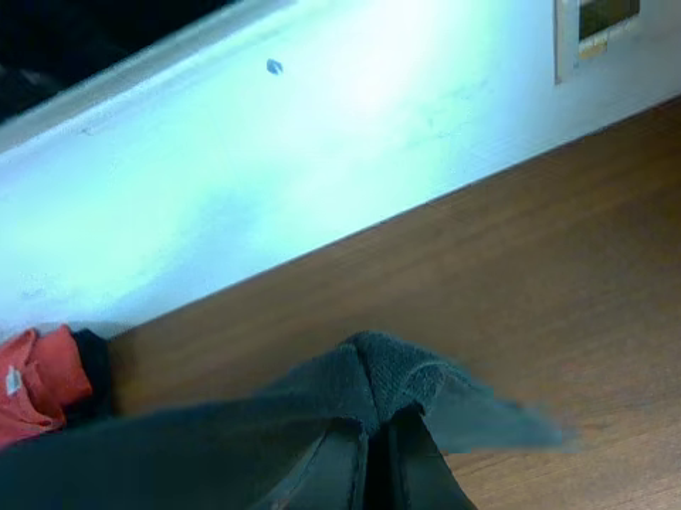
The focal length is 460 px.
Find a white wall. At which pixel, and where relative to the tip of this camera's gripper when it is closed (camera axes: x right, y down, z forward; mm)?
[281, 156], offset (-88, -172, 556)

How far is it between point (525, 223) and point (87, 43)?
62.9 centimetres

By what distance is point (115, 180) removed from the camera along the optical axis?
628 millimetres

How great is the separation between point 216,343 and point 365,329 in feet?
0.875

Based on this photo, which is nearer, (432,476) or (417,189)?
(432,476)

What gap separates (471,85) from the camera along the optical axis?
0.614 metres

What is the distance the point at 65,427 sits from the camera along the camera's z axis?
0.760 meters

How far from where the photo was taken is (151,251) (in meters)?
0.745

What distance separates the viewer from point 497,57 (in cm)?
58.6

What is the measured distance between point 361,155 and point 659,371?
0.477m

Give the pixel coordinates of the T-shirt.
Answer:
[402, 376]

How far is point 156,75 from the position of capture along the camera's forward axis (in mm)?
527

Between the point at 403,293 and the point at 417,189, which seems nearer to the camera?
the point at 403,293

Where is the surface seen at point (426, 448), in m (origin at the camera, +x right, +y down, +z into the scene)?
(0.013, 0.030, 0.069)

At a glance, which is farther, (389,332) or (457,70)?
(389,332)

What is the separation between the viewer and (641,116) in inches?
27.75

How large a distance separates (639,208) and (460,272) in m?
0.271

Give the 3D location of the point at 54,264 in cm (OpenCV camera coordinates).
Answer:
(-43.0, 1.4, 72.7)

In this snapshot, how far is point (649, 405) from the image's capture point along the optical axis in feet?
1.641
